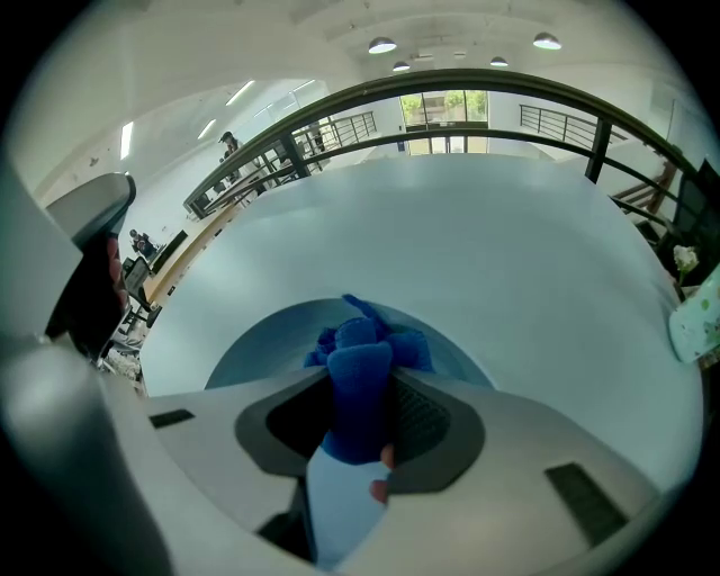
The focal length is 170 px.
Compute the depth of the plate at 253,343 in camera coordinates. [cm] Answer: 14.6 cm
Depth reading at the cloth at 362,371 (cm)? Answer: 8.7 cm
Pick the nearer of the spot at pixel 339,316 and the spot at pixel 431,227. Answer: the spot at pixel 339,316
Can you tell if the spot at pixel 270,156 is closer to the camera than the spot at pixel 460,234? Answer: no
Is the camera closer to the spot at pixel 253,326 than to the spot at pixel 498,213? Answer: yes
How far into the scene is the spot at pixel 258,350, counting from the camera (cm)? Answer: 14.6 cm
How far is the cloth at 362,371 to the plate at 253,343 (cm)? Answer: 12.3 cm
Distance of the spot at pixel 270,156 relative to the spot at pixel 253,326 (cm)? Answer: 392.0 cm
